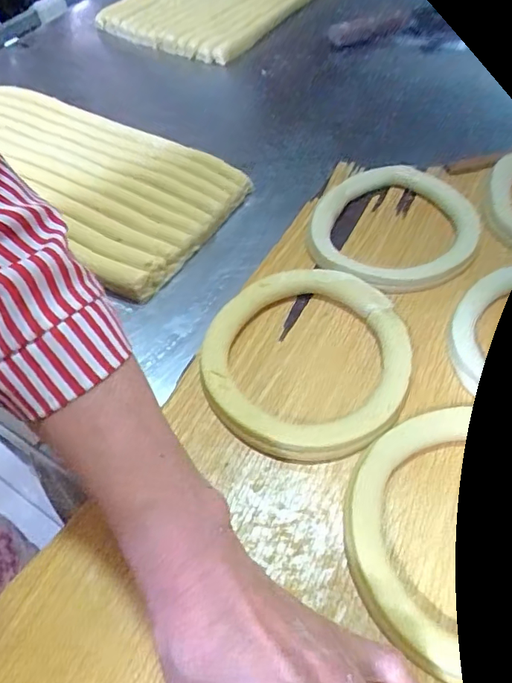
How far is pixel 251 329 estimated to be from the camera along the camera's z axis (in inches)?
15.80

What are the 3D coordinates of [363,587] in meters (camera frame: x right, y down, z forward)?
(0.061, 0.139, 0.283)

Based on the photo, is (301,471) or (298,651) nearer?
(298,651)

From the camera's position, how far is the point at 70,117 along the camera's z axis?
1.920ft

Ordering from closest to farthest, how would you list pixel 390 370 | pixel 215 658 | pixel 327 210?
pixel 215 658 < pixel 390 370 < pixel 327 210

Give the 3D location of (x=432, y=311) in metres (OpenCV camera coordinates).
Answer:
(0.142, -0.024, 0.404)

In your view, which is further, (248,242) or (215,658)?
(248,242)

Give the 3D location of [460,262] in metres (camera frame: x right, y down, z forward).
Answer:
(0.172, -0.067, 0.422)

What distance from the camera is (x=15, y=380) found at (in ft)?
0.724

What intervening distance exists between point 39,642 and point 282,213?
0.384 metres

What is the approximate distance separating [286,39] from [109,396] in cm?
63.5

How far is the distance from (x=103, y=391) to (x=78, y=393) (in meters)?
0.010

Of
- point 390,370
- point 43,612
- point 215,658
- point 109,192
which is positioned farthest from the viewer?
point 109,192

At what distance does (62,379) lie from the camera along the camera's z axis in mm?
219

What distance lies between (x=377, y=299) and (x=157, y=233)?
20.8cm

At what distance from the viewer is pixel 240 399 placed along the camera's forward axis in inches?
13.84

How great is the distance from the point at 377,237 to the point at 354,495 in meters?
0.244

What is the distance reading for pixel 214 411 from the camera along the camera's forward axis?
13.96 inches

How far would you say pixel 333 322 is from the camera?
0.404 metres

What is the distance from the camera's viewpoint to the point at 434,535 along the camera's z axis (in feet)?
1.002

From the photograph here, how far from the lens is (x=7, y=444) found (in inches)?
18.64

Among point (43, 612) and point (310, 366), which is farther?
point (310, 366)

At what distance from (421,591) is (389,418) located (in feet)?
0.335
